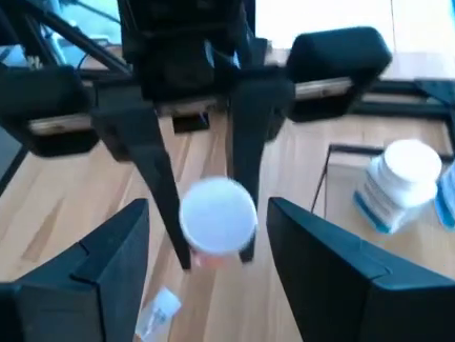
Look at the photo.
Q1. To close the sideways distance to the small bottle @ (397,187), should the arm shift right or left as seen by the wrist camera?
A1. right

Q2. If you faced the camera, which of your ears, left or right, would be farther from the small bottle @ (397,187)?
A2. right

